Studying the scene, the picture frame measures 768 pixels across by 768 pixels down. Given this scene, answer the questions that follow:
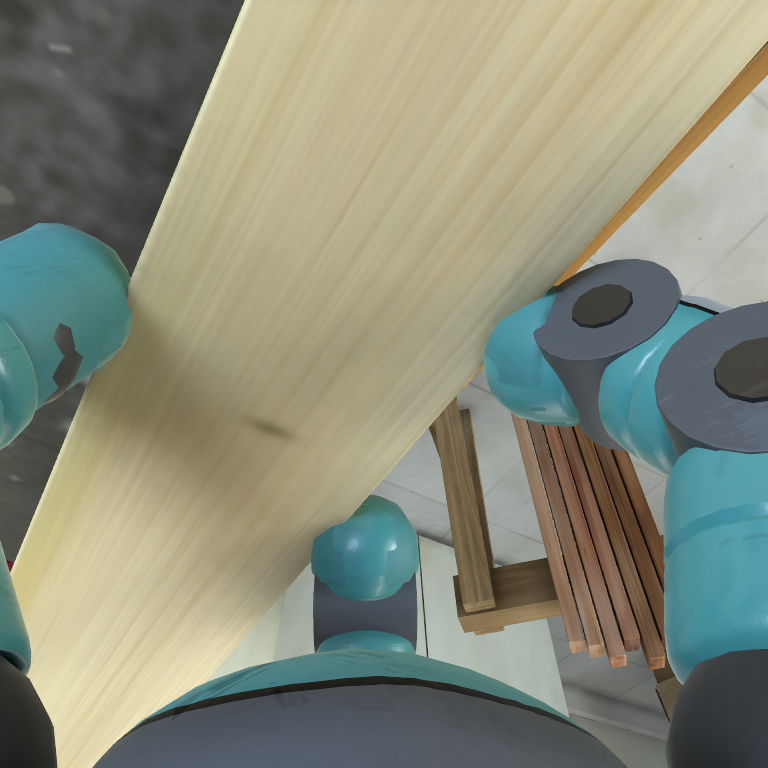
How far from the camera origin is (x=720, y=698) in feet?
0.184

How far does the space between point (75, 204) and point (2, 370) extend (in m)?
0.088

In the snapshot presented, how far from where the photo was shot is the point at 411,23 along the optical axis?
7.8 cm

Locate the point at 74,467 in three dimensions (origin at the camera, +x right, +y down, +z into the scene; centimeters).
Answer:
(-5.8, 1.6, 12.5)

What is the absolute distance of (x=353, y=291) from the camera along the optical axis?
102 millimetres

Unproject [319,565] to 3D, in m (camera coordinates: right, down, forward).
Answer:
(-0.013, 0.037, 0.137)

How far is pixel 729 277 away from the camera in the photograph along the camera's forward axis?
1.285 meters

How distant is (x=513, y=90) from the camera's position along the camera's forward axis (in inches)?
3.27

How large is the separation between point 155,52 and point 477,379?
1324mm

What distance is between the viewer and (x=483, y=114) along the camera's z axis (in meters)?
0.085

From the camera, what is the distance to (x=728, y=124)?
1.096 metres

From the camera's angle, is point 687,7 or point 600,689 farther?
point 600,689

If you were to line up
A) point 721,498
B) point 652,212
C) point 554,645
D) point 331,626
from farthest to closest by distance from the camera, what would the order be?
point 554,645
point 652,212
point 331,626
point 721,498

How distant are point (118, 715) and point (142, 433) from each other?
11.7 centimetres

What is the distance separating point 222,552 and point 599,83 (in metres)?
0.112

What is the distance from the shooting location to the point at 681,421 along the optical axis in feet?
0.248

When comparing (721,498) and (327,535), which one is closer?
(721,498)

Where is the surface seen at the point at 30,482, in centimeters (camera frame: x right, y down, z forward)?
(-11.2, 3.1, 21.4)

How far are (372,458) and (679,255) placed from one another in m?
1.280

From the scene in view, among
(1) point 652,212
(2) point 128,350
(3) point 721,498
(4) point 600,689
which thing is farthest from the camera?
(4) point 600,689

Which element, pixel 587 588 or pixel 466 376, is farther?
pixel 587 588

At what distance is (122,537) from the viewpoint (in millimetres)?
139

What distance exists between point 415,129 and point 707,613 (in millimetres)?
64
